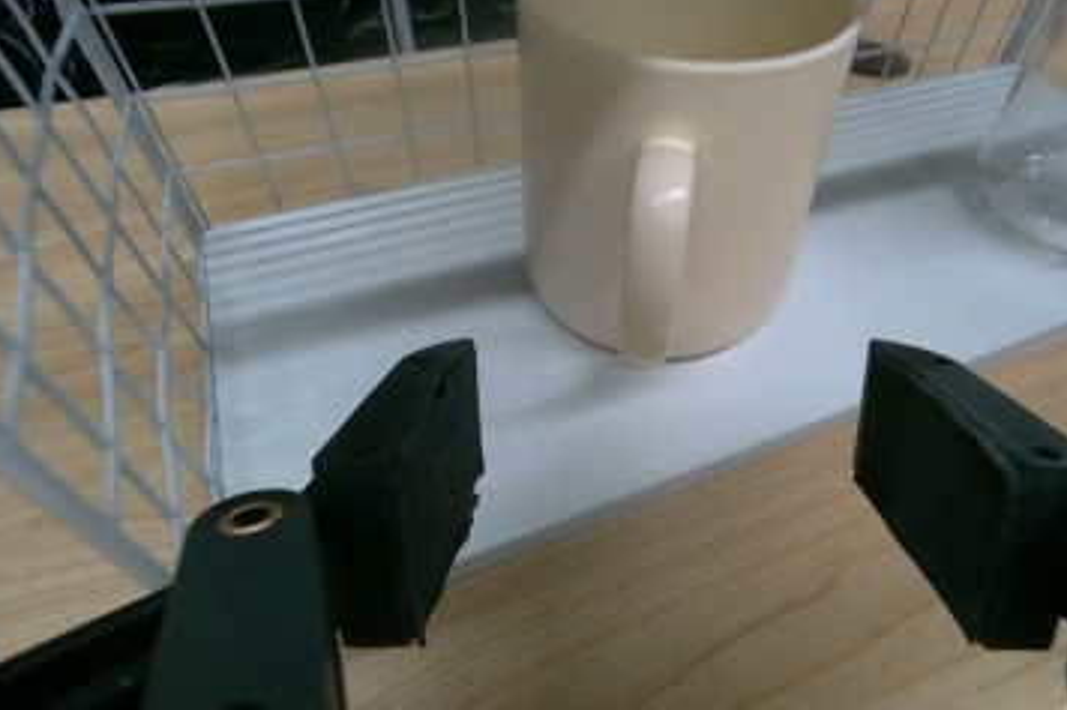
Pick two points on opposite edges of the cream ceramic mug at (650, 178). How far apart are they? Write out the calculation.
Real size: about 7.6 cm
Endpoints: (526, 178), (816, 178)
Size in the image = 816 - 526 = 290 px
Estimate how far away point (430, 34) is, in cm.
165.6
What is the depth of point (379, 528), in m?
0.07
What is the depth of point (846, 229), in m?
0.24
